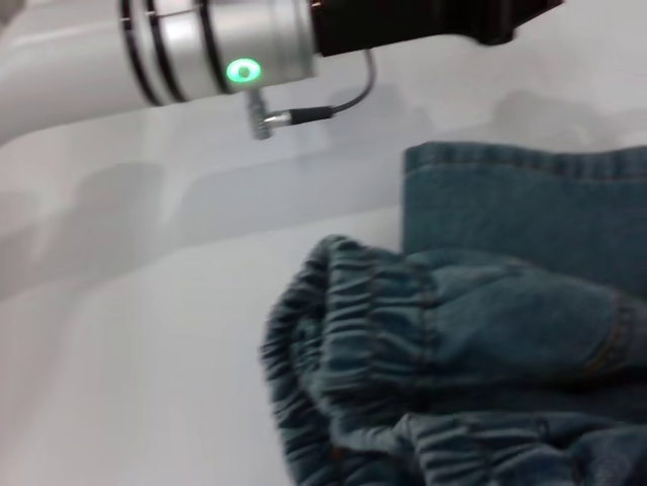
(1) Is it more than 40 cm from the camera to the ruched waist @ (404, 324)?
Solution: no
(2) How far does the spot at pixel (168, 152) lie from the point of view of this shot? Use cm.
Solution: approximately 43.6 cm
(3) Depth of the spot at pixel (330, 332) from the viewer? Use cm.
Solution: approximately 21.9 cm
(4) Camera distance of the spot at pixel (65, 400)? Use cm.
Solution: approximately 33.1 cm
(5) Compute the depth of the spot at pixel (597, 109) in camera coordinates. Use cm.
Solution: approximately 39.7 cm
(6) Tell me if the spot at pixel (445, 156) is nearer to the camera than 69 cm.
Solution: yes
